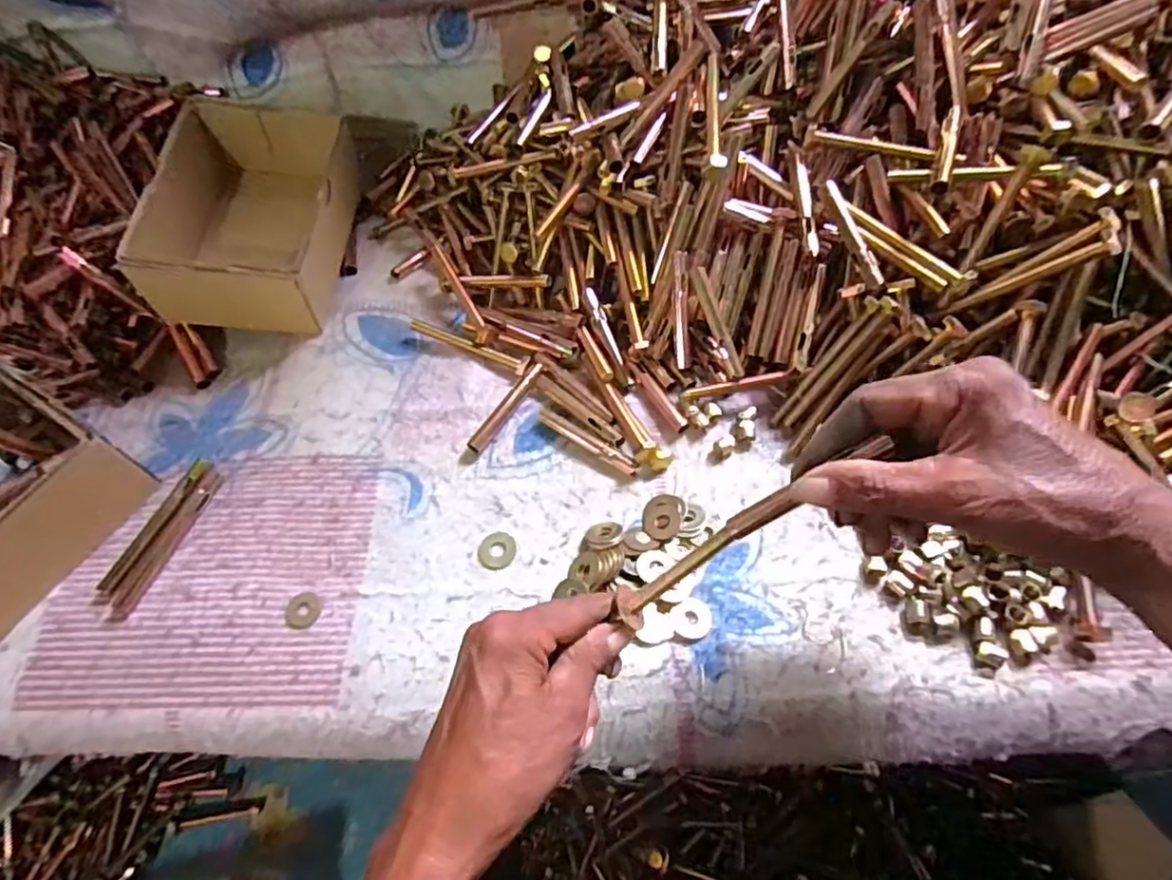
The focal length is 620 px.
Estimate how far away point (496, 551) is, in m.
0.408
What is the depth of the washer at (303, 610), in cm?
39.1
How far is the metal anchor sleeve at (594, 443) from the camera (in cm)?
44.5
